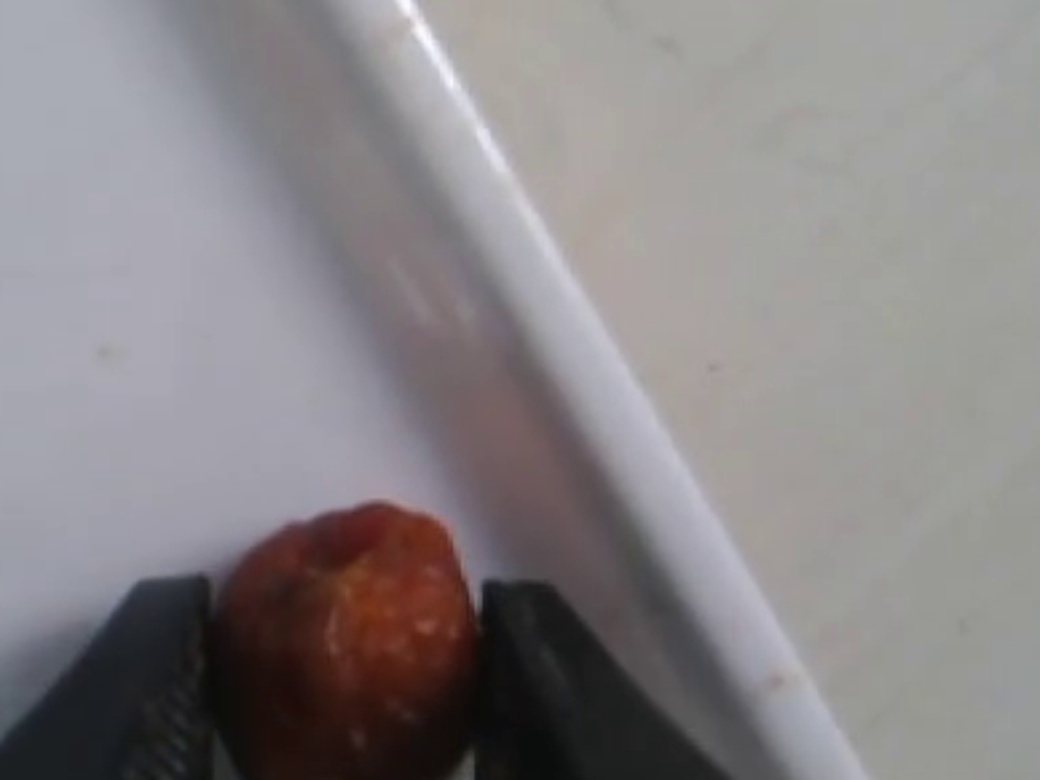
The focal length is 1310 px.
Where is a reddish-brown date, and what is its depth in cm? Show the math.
Position in the image: (349, 671)
Edges: (214, 694), (475, 634)
Apparent size = sqrt((475 - 214)**2 + (694 - 634)**2) = 268 px
Real size ~ 2.2 cm
Distance from the camera = focal length * real size / apparent size = 1310 * 2.2 / 268 = 10.8 cm
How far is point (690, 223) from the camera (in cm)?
12.2
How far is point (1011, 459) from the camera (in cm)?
12.6
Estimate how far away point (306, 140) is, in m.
0.12
